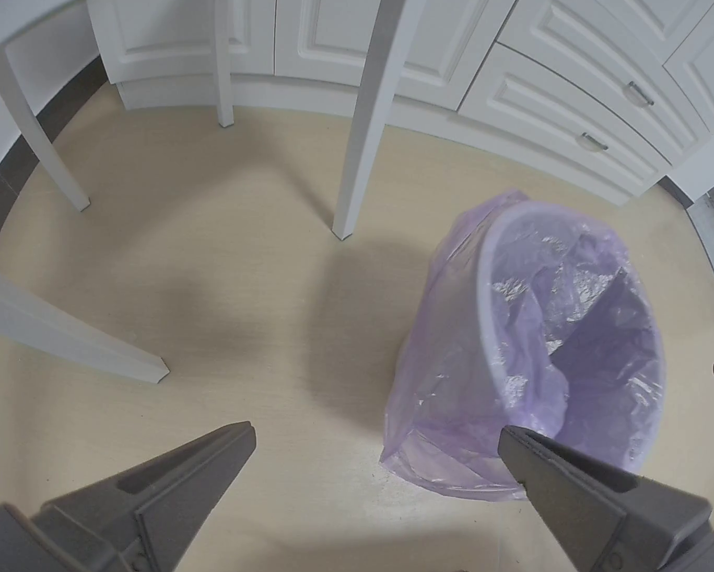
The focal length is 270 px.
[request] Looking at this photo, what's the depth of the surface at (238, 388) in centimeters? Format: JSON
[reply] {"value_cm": 31.2}
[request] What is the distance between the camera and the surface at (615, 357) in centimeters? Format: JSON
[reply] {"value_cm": 17.8}
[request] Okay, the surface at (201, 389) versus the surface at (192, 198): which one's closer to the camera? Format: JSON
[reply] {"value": "surface at (201, 389)"}
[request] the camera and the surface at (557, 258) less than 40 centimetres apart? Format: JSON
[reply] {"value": true}
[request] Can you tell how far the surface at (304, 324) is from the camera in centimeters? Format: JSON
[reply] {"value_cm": 36.1}
